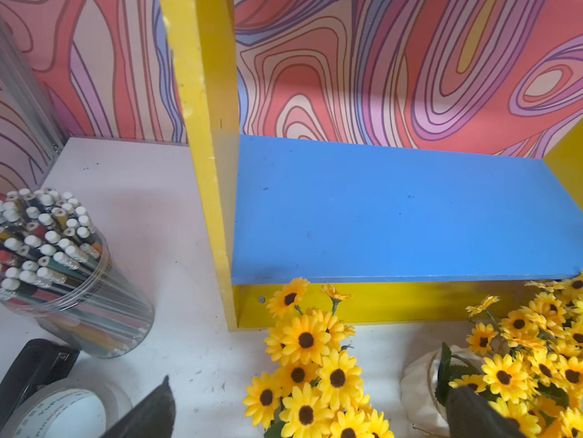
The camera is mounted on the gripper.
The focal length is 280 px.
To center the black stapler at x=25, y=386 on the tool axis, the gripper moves 28 centimetres left and 15 centimetres down.
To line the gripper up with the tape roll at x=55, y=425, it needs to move 27 centimetres left.
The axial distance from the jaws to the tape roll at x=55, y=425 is 12 centimetres.
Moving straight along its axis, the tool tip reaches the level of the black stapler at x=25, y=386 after 12 centimetres.
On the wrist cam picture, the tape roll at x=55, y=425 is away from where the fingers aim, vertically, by 21 centimetres down.
